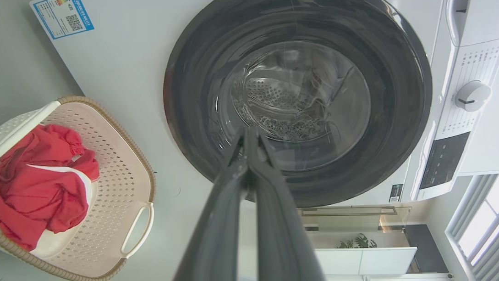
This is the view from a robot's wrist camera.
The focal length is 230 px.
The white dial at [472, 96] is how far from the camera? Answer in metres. 0.386 m
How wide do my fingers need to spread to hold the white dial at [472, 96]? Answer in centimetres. 4.8 cm
